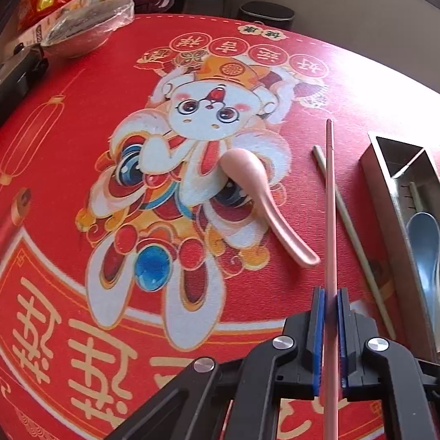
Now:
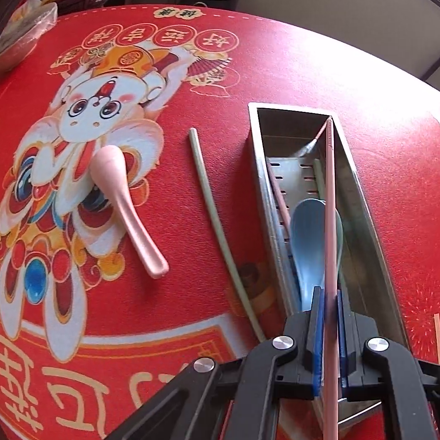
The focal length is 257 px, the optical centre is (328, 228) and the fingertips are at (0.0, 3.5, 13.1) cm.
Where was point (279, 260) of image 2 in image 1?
[411, 259]
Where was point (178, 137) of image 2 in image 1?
[302, 151]
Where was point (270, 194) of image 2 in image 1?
[398, 207]
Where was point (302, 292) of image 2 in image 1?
[422, 286]
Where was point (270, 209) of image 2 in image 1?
[400, 220]
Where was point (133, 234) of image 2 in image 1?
[280, 230]
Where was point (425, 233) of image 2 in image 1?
out of view
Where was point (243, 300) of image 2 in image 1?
[373, 290]
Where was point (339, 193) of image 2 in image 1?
[432, 211]
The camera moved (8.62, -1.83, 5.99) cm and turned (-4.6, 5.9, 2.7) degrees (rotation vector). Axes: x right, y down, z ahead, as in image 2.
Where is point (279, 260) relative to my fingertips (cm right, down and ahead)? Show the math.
In image 1: (411, 259)
Lens distortion: small
With the camera's turn undone = (411, 259) rotated by (4.6, -5.9, -2.7) degrees = (383, 234)
Parallax in x = 383 − 279 = 104 px
Pixels from centre = 383 − 328 = 55 px
Depth = (focal length × move right − pixels from centre × move ahead) ÷ parallax = (257 × 8.62 − 55 × 5.99) ÷ 104 = (2215.34 − 329.45) ÷ 104 = 1885.89 ÷ 104 = 18.1 cm
Right of the camera = (x − centre x) × depth ÷ focal length = (279 − 328) × 18.1 ÷ 257 = -3.5 cm
Down from the camera = (y − centre y) × depth ÷ focal length = (260 − 228) × 18.1 ÷ 257 = 2.3 cm
From the fingertips = (right, down, depth) − fingertips = (-3.5, 2.3, 18.1) − (0.0, 3.5, 13.1) = (-3.5, -1.2, 5.0) cm
Would closing now pinch that exact spot? no
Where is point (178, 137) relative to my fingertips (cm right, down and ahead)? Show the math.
In image 1: (302, 151)
Lens distortion: too large to triangulate
Depth by eye ≈ 20.9 cm
Right of the camera ≈ -14.8 cm
Down from the camera ≈ -8.9 cm
From the fingertips = (right, down, depth) − fingertips = (-14.8, -8.9, 20.9) − (0.0, 3.5, 13.1) = (-14.8, -12.4, 7.8) cm
Would closing now pinch that exact spot? no
